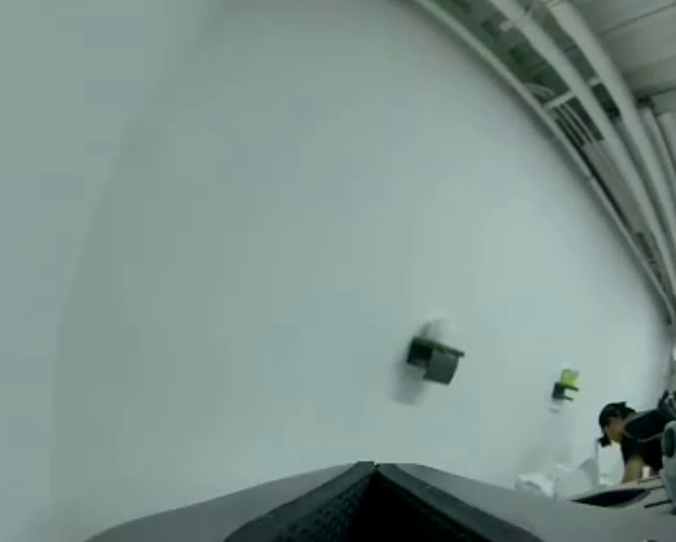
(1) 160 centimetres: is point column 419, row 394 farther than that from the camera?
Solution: no
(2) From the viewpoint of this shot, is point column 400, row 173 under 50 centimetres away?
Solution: no
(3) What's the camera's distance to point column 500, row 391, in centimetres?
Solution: 114.7 centimetres
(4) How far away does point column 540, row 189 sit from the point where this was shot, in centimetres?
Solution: 137.3 centimetres
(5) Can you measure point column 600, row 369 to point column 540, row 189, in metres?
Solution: 1.488 metres
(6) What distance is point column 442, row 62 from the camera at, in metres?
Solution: 1.166 metres
